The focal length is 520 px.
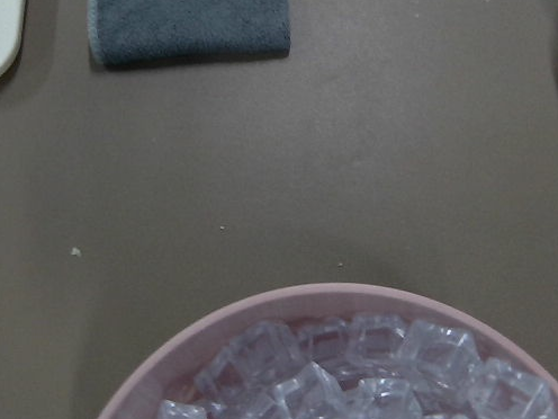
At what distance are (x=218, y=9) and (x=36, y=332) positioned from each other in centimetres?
21.9

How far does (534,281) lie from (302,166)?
14.4cm

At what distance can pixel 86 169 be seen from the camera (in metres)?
0.305

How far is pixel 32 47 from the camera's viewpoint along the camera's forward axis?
32.2 centimetres

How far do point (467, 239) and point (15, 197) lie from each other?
0.264 meters

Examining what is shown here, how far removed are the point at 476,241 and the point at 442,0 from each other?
0.156m

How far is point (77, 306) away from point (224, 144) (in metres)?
0.126

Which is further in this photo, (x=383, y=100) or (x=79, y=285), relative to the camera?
(x=383, y=100)

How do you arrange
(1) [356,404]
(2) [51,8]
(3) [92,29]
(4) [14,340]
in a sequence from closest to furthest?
(1) [356,404]
(4) [14,340]
(3) [92,29]
(2) [51,8]

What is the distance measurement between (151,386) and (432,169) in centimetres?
20.0

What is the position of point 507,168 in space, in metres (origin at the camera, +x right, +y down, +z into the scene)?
(0.134, -0.024, 0.312)

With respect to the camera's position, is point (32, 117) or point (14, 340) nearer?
point (14, 340)

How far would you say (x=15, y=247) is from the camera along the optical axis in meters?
0.293

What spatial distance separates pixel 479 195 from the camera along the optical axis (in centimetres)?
30.8

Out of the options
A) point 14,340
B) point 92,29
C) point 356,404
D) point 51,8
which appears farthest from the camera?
point 51,8

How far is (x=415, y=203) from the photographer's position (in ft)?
1.003

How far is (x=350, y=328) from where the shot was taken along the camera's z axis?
0.708 ft

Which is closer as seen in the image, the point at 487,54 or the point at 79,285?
the point at 79,285

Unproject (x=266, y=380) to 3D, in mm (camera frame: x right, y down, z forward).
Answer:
(-6, 72, 221)

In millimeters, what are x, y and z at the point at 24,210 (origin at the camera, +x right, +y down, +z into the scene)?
(-150, 0, 298)

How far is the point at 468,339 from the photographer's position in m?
0.205

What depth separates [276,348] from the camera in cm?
21.7

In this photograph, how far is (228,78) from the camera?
321 mm
